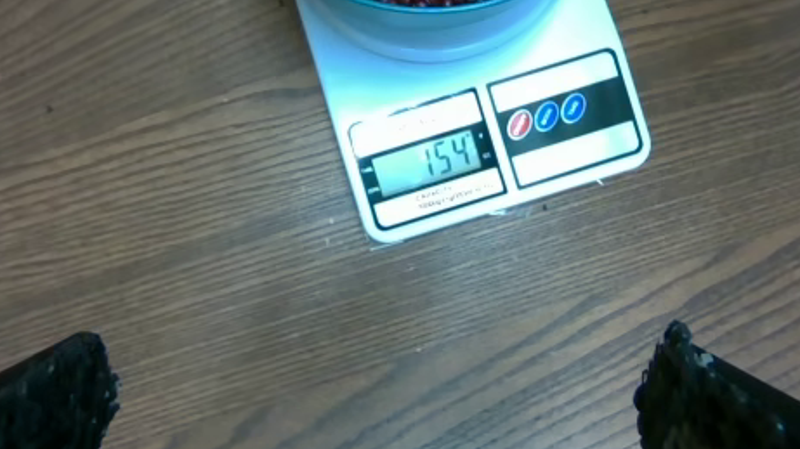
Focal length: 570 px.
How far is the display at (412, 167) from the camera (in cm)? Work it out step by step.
True size ≈ 5.1 cm
Edge pixels: (379, 178), (474, 147)
Apparent size = √((474 - 379)² + (178 - 147)²) = 100 px
Depth = focal length × true size / apparent size = 570 × 5.1 / 100 = 29.1 cm
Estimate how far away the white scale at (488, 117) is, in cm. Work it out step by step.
True size ≈ 15.1 cm
Edge pixels: (330, 112), (614, 28)
Apparent size = √((614 - 330)² + (112 - 28)²) = 296 px
Depth = focal length × true size / apparent size = 570 × 15.1 / 296 = 29.1 cm
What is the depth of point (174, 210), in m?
0.298
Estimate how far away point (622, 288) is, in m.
0.290
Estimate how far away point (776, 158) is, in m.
0.298
